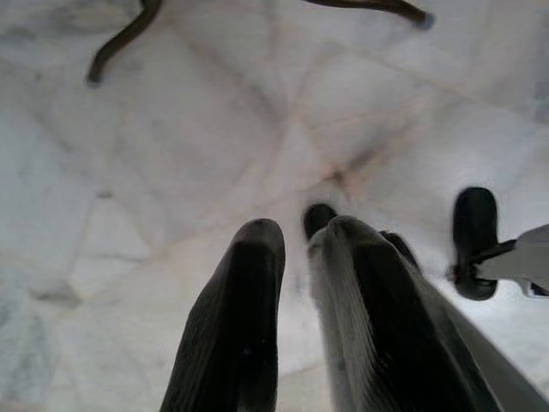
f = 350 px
What depth does the camera see the spot at <395, 40> at?
I'd say 624 mm.
What depth does the camera see the spot at <309, 58> at?
I'd say 644 mm.
What depth does the camera see the spot at <447, 245> at?
I'd say 633 mm.
What depth does the camera see the spot at <383, 186> at?
I'd say 639 mm.
What depth does the camera see the spot at <191, 201> at?
I'd say 684 mm.
